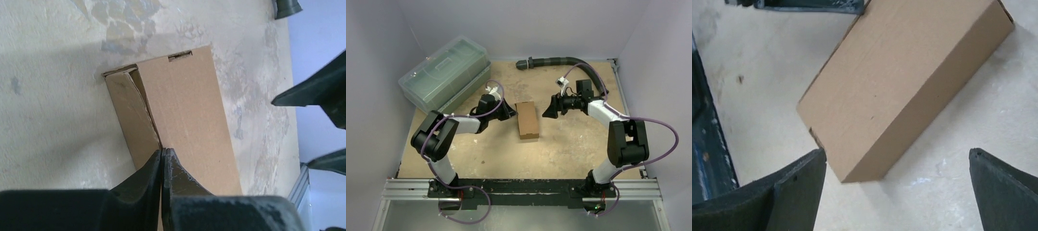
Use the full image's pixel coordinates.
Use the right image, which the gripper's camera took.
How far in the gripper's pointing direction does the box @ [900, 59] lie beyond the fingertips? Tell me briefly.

Something like 8.7 centimetres.

